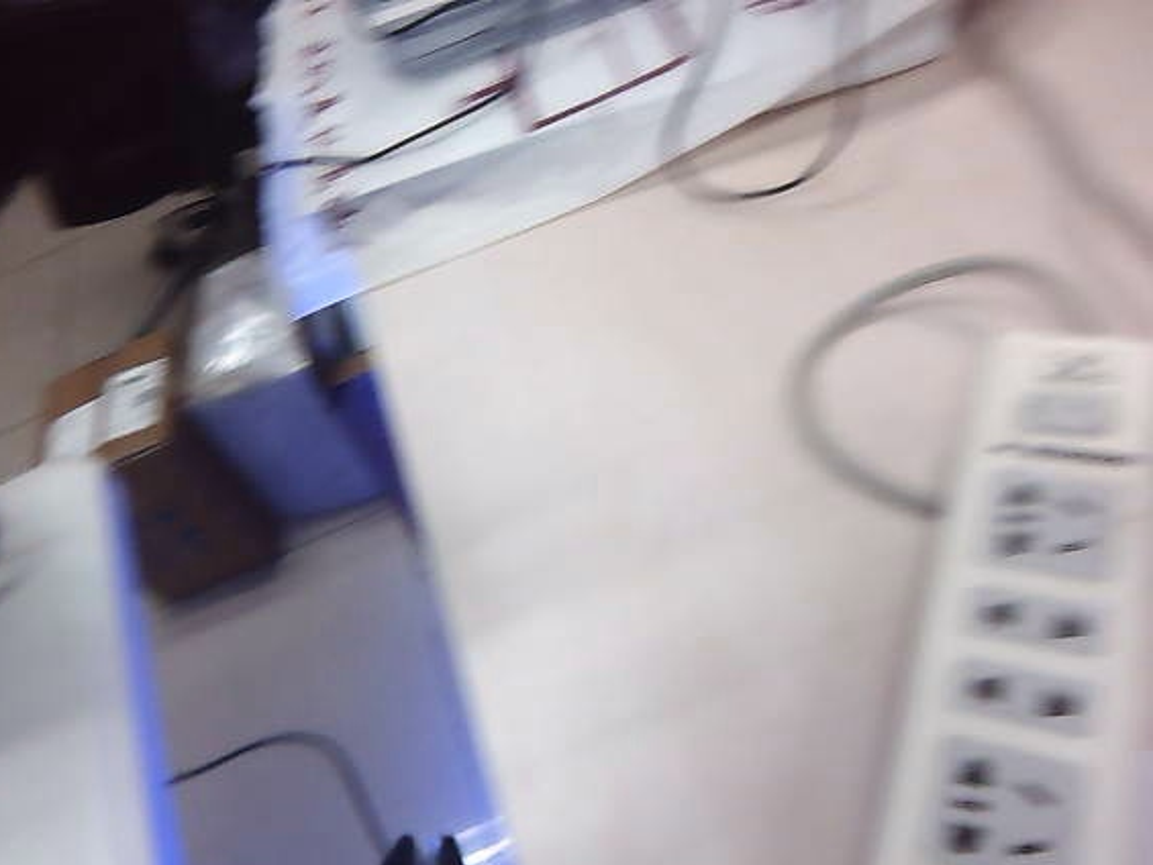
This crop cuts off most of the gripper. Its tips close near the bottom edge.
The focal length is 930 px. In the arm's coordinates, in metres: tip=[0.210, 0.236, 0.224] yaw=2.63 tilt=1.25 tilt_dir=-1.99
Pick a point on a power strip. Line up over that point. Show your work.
Power strip: at (1011, 851)
Spot straight below the gripper: below the image
Offset right in the image ≈ 0.087 m
Offset up in the image ≈ 0.048 m
Image right, in the arm's axes = (cos(yaw), sin(yaw)) = (cos(2.63), sin(2.63)) = (-0.872, 0.490)
Image up, in the arm's axes = (-sin(yaw), cos(yaw)) = (-0.490, -0.872)
Move = offset right * image right + offset up * image up = 0.087 * (-0.872, 0.490) + 0.048 * (-0.490, -0.872) = (-0.099, 0.001) m
Target = tip + move = (0.210, 0.236) + (-0.099, 0.001) = (0.111, 0.237) m
Distance to move = sqrt((-0.099)^2 + 0.001^2) = 0.099 m
Lined up to begin with (within 0.02 m)? 0.099 >= 0.02, so no
